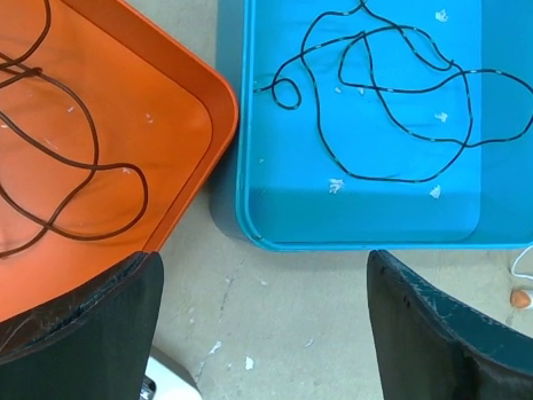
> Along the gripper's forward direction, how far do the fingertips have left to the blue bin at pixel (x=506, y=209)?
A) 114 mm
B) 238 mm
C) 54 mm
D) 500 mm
A
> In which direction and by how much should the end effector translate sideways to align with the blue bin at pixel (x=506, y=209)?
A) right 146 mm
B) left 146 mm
A
